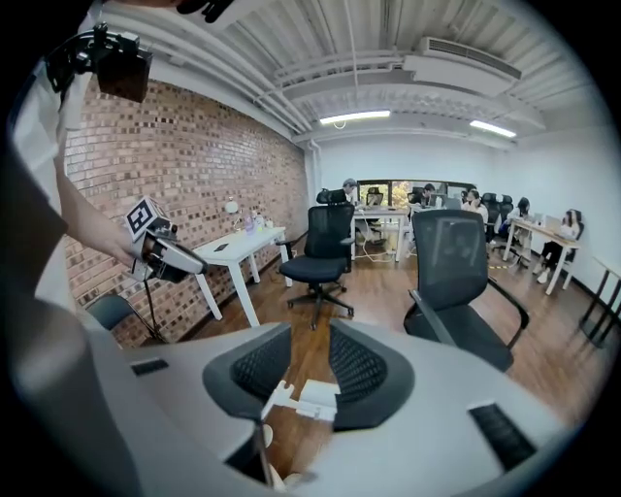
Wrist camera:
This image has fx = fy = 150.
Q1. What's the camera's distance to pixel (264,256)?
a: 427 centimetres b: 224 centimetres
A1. b

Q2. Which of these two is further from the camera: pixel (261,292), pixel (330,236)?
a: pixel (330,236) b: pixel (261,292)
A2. b

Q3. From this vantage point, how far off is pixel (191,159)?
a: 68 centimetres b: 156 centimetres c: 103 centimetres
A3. c

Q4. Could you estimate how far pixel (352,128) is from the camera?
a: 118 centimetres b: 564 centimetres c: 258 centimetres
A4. c

